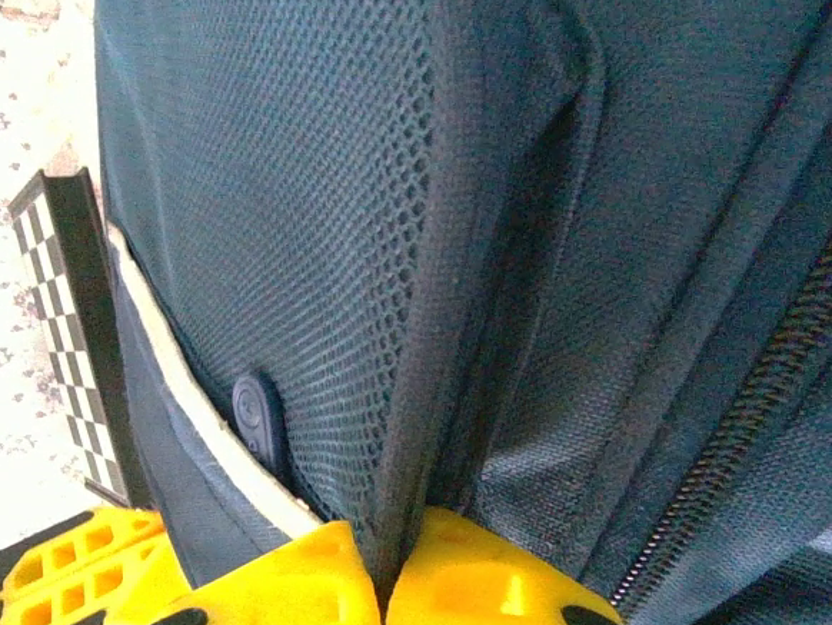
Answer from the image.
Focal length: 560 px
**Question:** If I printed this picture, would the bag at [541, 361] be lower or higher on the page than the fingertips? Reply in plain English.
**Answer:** The bag at [541, 361] is higher in the picture.

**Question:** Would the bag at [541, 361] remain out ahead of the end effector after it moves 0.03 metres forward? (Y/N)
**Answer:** N

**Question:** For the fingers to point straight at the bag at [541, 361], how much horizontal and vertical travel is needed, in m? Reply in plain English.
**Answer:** Translate 0.026 metres right and 0.028 metres up.

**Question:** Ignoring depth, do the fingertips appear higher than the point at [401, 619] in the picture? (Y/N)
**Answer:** Y.

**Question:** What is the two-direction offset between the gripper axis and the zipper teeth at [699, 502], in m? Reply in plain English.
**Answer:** I'd say 0.051 metres right and 0.009 metres up.

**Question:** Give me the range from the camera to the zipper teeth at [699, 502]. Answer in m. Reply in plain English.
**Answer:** Close to 0.090 metres.

